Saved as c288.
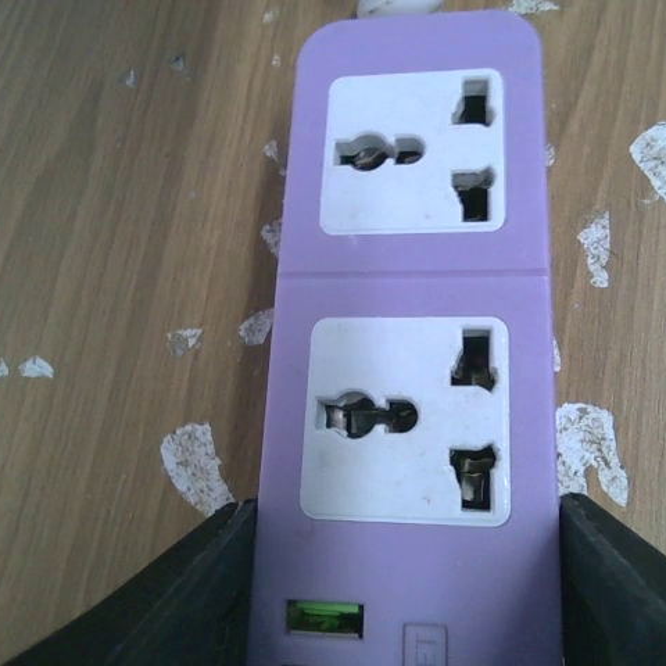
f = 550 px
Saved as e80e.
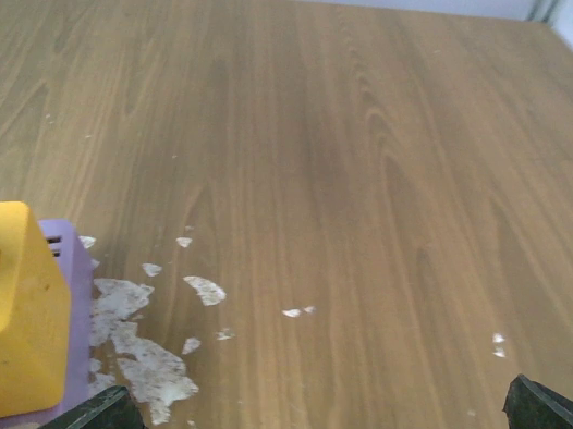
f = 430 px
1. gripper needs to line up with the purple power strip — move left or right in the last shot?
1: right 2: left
2: left
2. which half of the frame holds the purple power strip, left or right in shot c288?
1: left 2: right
2: right
